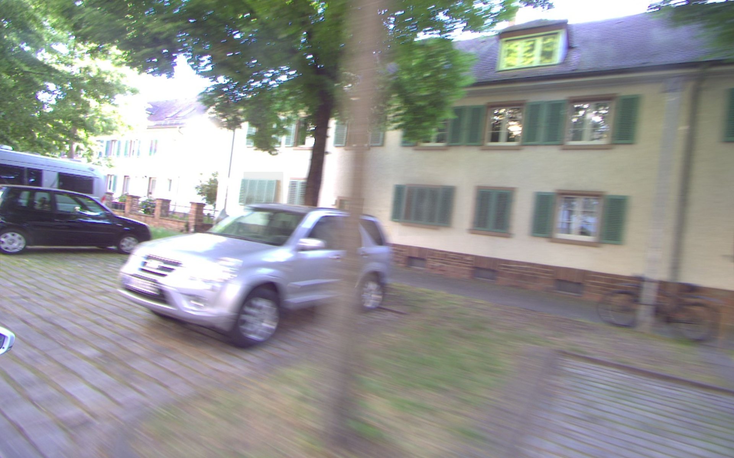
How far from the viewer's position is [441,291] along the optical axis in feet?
30.1

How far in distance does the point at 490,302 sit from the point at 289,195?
1112cm

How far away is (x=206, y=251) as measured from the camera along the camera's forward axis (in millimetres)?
4054

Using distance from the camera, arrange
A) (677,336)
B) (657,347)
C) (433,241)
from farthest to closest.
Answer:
(433,241), (677,336), (657,347)

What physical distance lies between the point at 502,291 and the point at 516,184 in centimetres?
358

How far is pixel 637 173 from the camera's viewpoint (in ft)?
34.8

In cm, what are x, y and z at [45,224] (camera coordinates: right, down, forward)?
(-716, -30, 836)

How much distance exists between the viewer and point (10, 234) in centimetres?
789

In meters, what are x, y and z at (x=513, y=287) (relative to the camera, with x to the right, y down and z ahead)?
(4.65, 1.49, 12.07)

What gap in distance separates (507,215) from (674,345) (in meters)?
6.59

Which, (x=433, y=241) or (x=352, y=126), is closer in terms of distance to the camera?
(x=352, y=126)

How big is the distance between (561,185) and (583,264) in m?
2.39

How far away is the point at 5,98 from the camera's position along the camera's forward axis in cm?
923

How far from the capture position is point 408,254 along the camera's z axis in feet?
46.0

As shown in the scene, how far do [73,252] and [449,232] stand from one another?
35.7 ft

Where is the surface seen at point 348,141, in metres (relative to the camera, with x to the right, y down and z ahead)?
(-0.11, -0.54, 2.14)

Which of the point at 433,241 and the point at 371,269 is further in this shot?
the point at 433,241

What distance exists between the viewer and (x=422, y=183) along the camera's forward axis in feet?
45.7

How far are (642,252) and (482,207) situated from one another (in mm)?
4590

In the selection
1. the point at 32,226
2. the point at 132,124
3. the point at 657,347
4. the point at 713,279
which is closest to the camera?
the point at 657,347

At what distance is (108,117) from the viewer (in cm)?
1933

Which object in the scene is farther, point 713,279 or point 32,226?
point 713,279

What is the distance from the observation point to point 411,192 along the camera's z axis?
46.7ft
